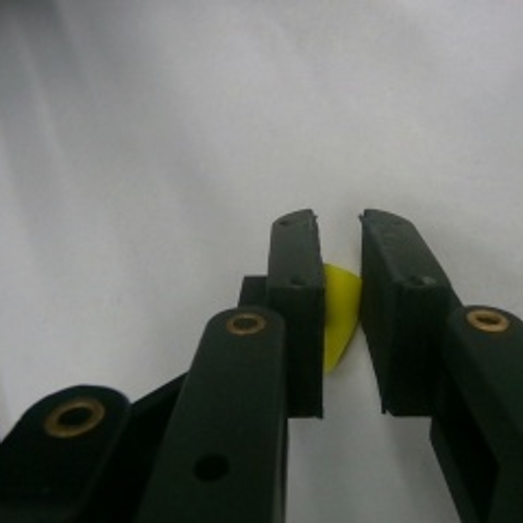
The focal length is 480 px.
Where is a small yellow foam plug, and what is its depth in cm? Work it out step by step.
Pixel: (341, 282)
Endpoints: (343, 269), (343, 354)
Apparent size = 354 - 269 = 85 px
True size ≈ 1.9 cm
Depth = focal length * true size / apparent size = 480 * 1.9 / 85 = 10.7 cm
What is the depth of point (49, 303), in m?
0.14
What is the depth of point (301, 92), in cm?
13.2
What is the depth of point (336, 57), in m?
0.13
